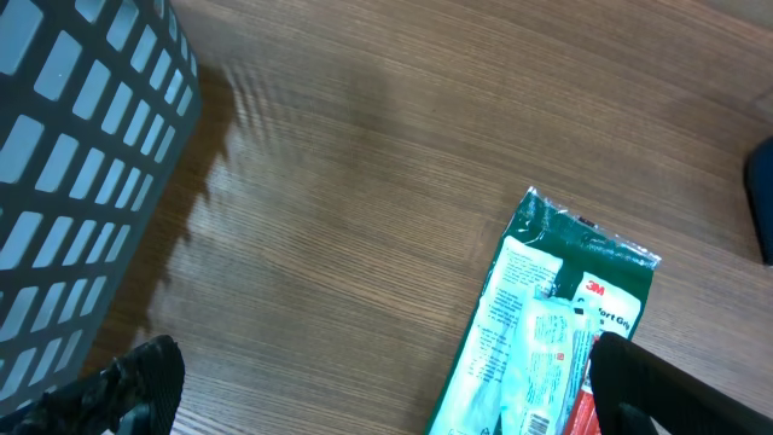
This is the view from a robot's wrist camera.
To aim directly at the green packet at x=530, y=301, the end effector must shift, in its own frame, down.
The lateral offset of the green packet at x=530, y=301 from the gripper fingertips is 10.6cm right.
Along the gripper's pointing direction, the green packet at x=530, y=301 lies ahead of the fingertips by 16.1cm.
